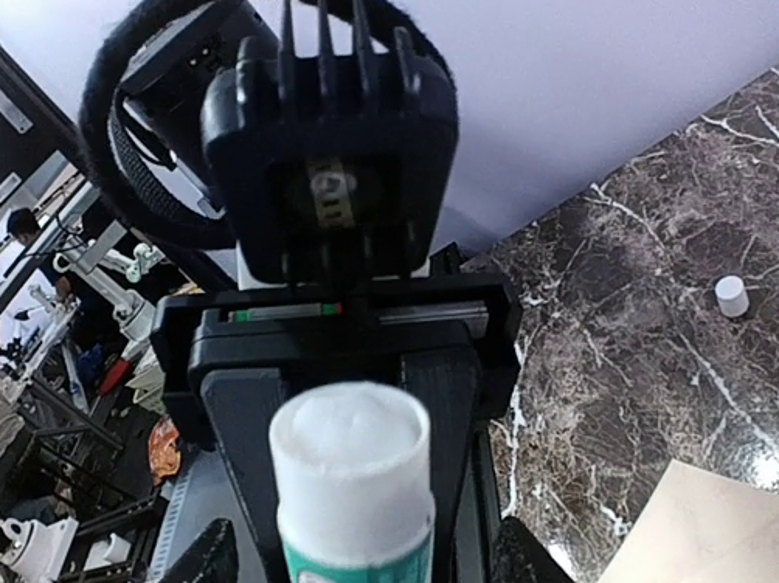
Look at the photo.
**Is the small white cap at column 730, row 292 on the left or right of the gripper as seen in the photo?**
right

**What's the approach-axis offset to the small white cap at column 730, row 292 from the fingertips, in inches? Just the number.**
9.1

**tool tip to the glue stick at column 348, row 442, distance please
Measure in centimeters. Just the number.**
4.2

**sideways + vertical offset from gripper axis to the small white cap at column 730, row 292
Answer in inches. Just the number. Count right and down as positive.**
10.7, 2.7

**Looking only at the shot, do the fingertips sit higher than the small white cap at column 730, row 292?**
no

